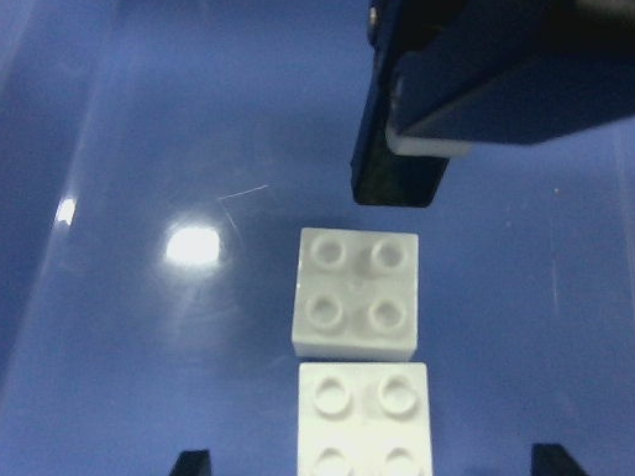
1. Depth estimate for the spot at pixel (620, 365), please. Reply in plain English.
The depth of the spot at pixel (620, 365) is 160 millimetres.
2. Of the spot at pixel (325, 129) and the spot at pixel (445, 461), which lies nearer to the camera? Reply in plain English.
In the comparison between the spot at pixel (325, 129) and the spot at pixel (445, 461), the closer to the camera is the spot at pixel (445, 461).
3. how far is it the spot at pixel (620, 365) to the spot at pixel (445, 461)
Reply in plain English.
Straight-line distance, the spot at pixel (620, 365) to the spot at pixel (445, 461): 57 millimetres.
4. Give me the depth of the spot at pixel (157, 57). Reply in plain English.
The spot at pixel (157, 57) lies at roughly 205 millimetres from the camera.
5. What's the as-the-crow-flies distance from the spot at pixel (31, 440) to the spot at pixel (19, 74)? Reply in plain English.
Measured in 3D, the distance from the spot at pixel (31, 440) to the spot at pixel (19, 74) is 107 millimetres.
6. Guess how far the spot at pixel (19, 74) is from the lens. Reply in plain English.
Seen from the camera, the spot at pixel (19, 74) lies at a depth of 175 millimetres.
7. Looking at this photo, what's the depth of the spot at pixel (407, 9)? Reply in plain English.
The estimated depth of the spot at pixel (407, 9) from the camera is 100 millimetres.
